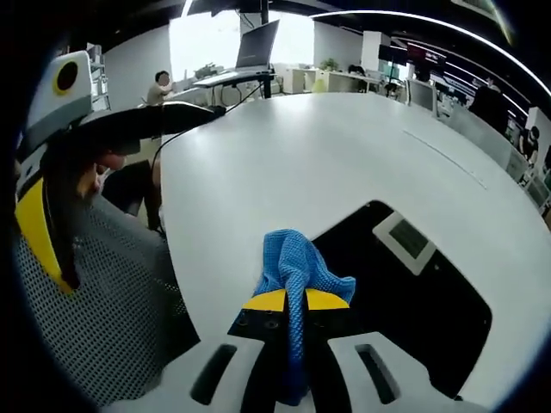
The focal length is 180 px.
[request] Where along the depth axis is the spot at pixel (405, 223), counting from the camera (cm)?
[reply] 17.2
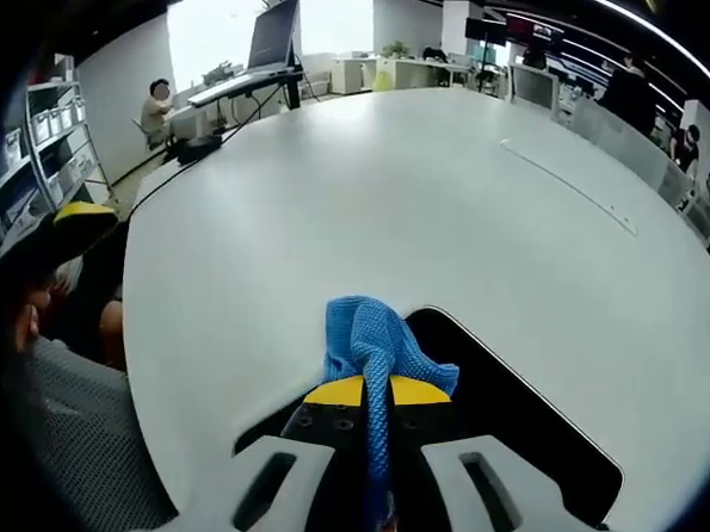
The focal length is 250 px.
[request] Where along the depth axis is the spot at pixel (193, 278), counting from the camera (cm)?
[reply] 19.1
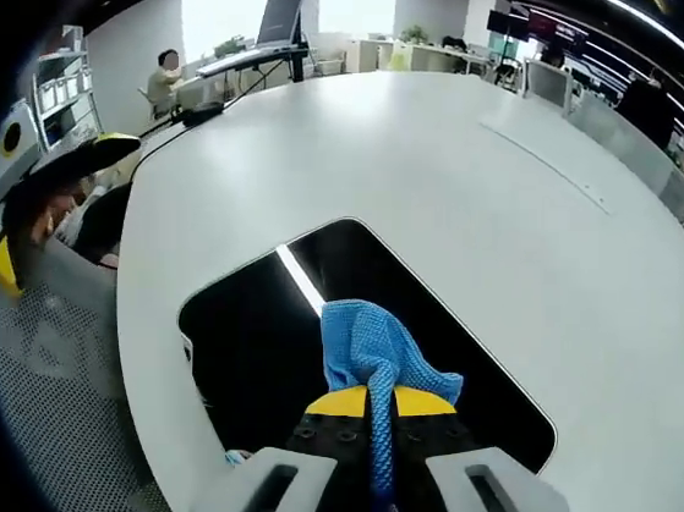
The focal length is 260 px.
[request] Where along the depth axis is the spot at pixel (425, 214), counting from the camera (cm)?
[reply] 21.4
